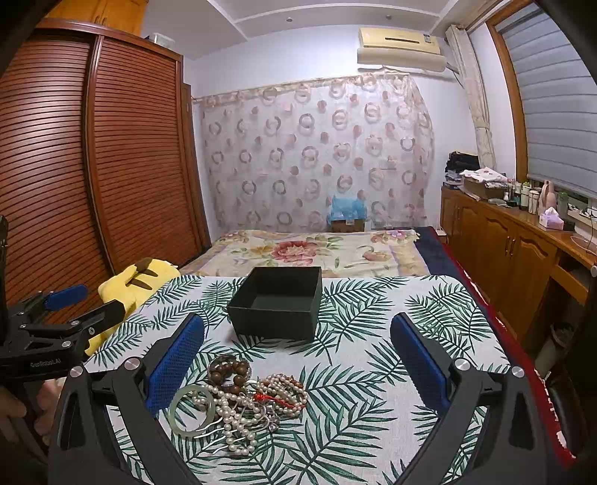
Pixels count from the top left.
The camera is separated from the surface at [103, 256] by 28.9 in.
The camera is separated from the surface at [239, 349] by 12.3 in.
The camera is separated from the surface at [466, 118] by 60.5 in.
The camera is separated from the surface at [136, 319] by 15.1 in.
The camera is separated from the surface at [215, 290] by 18.4 in.
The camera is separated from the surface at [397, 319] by 4.1 in.
